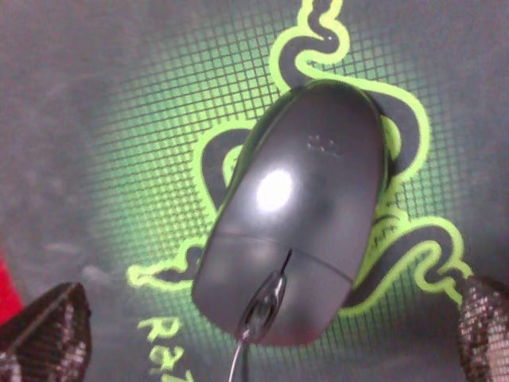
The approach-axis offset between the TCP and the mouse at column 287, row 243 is 5.3 cm.
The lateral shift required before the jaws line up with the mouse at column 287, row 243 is 0.8 cm right.
